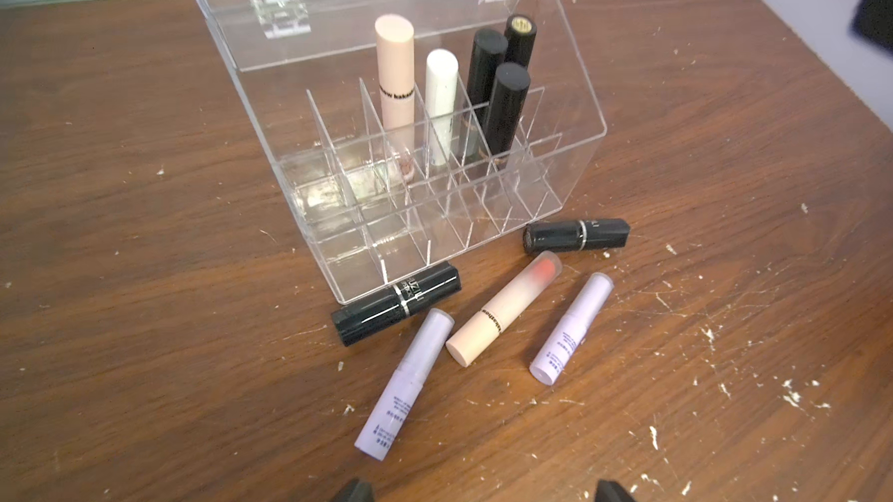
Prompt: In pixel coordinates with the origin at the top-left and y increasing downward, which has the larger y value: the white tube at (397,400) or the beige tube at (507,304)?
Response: The white tube

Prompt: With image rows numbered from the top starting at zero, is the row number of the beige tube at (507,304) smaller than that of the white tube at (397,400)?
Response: Yes

